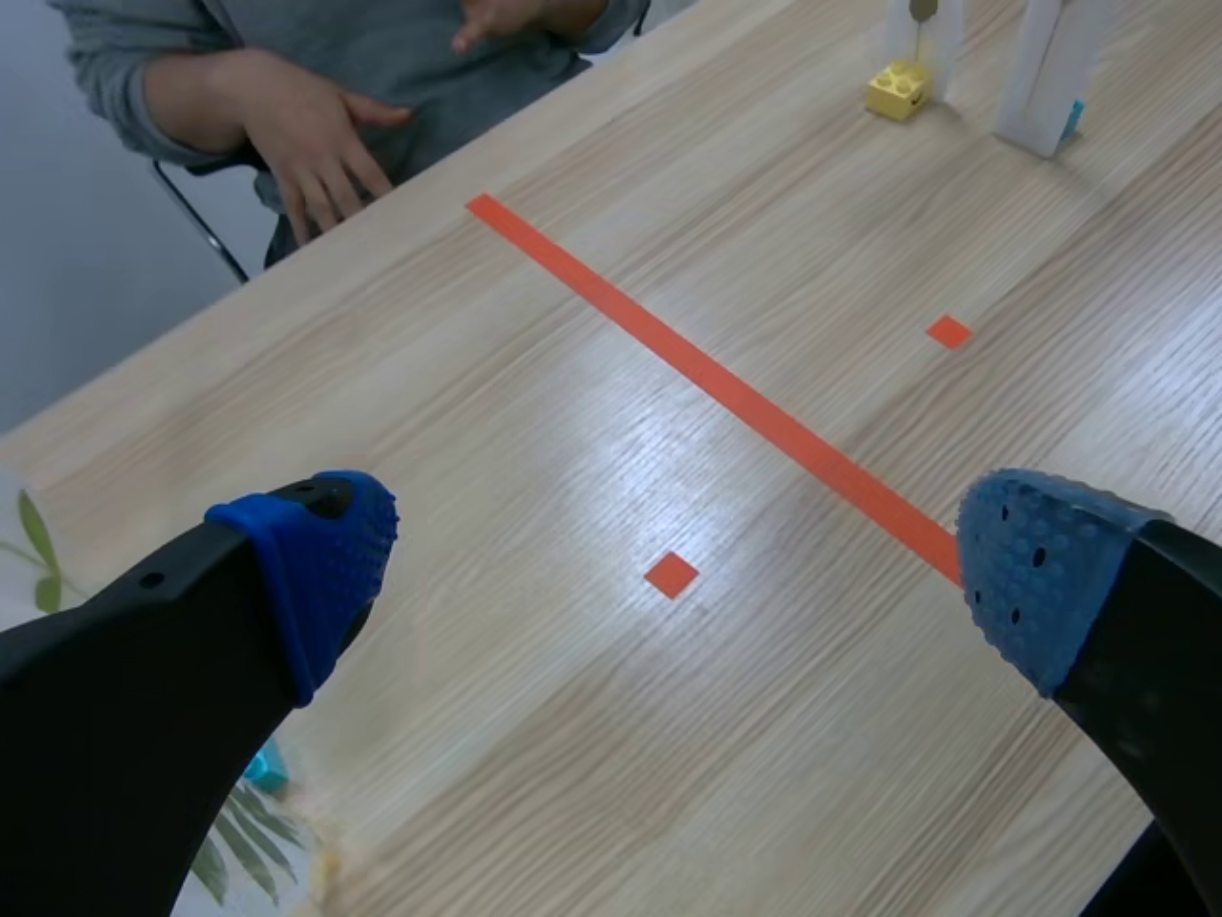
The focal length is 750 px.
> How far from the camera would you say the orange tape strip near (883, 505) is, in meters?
0.38 m.
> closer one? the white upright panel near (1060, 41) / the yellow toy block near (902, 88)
The white upright panel.
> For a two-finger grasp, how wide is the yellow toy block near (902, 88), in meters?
0.04 m.
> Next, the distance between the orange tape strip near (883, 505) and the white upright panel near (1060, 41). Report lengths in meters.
0.31 m.
